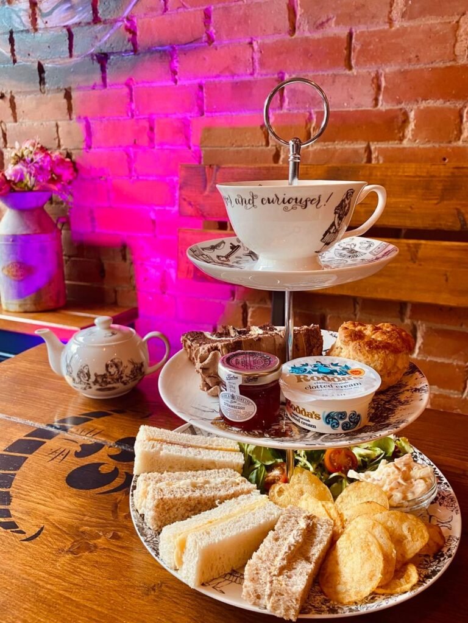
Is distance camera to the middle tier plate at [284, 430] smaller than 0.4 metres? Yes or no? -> No
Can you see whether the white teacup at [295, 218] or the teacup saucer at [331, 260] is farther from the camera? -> The teacup saucer
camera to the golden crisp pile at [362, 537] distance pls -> Approximately 55 centimetres
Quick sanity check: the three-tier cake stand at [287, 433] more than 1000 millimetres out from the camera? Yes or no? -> No
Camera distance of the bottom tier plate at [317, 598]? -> Approximately 53 centimetres
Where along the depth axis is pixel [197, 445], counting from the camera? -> Approximately 69 centimetres
